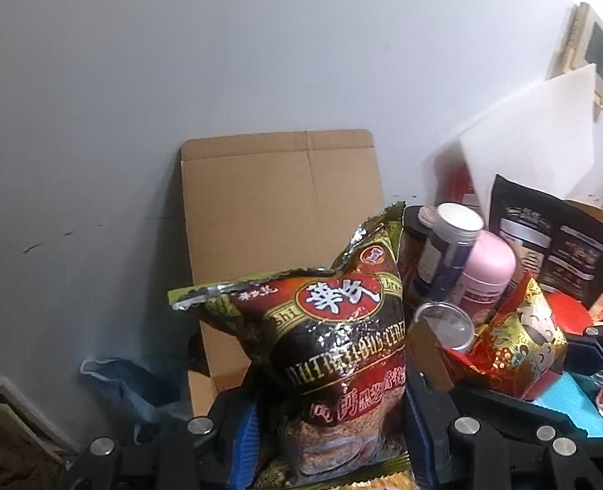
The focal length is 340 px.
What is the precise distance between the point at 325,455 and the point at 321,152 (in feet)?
1.12

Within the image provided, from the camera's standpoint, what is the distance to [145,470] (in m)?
0.06

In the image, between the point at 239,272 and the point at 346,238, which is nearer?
the point at 239,272

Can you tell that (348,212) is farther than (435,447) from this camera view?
Yes

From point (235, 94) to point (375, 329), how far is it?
12.49 inches

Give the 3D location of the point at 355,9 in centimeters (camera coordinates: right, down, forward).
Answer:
(5.1, -25.5, 29.8)

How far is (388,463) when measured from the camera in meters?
0.09

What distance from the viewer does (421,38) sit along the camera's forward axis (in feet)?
1.09

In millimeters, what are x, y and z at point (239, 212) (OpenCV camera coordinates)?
(-64, -34, 346)

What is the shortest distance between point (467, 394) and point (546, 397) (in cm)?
45.9

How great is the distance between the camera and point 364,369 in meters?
0.08

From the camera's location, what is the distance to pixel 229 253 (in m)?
0.34

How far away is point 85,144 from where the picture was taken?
0.30 meters

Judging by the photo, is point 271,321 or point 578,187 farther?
point 578,187

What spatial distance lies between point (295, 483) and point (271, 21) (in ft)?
1.19

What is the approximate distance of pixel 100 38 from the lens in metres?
0.25

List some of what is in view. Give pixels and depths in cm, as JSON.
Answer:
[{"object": "open cardboard box", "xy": [276, 197], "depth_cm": 35.7}, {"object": "snack packet", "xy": [518, 341], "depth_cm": 10.7}]

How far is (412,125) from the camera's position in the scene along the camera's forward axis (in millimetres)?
404
